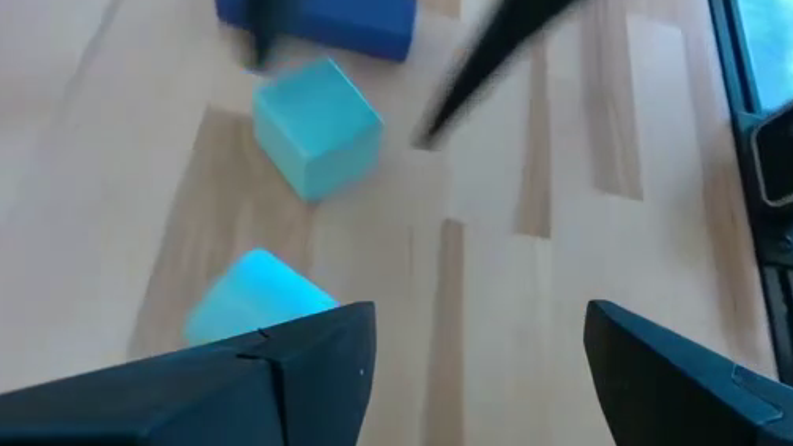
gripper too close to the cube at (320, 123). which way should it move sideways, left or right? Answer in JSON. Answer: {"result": "right"}
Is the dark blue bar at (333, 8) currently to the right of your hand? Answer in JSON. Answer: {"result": false}
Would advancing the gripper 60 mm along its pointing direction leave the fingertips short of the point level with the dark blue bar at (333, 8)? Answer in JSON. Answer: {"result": true}
